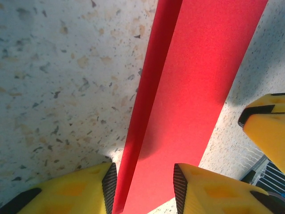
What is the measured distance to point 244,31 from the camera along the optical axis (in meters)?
0.123

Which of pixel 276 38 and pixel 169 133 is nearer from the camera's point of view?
pixel 169 133

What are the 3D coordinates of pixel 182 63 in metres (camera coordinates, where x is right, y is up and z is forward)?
(0.022, 0.023, 0.093)

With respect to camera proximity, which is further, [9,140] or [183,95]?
[183,95]

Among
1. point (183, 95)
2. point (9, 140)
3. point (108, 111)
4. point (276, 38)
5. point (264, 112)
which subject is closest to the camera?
point (9, 140)

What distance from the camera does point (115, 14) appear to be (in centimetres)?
6.1

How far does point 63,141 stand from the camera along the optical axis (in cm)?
6.8

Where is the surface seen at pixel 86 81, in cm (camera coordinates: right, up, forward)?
(-2.1, 0.9, 6.4)

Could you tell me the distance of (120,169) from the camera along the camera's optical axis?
0.324ft

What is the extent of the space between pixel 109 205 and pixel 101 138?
0.030m

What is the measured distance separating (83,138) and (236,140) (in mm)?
223

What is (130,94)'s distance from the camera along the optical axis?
8.1 centimetres

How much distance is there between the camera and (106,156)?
0.087 meters

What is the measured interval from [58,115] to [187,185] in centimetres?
5.5

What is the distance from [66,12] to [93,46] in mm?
13

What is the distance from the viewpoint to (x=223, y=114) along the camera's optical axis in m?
0.164

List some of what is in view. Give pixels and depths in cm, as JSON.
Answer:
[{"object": "paper", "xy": [196, 80], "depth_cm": 10.8}]

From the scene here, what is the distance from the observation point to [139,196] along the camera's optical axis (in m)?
0.121
